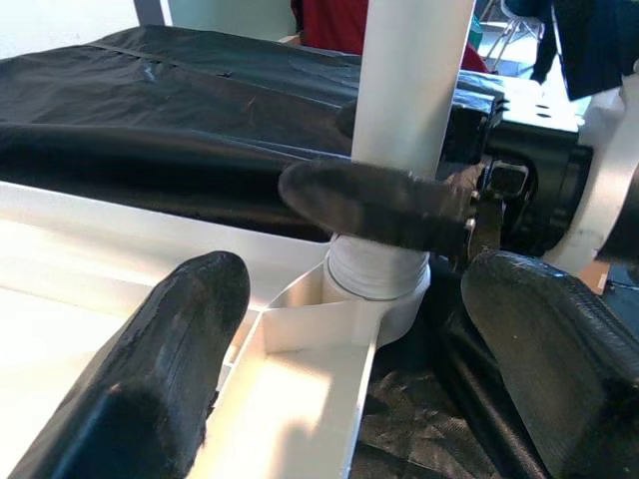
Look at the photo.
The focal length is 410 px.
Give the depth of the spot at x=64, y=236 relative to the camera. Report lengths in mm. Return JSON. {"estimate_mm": 244}
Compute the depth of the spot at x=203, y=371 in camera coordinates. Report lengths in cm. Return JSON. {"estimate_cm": 7.3}
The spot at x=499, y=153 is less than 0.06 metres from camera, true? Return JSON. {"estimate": false}
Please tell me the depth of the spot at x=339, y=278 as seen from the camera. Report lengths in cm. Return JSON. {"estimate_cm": 19.1}
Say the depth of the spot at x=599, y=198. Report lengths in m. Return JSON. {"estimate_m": 0.115}
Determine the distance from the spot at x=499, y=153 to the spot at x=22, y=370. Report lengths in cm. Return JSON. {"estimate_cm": 21.5}
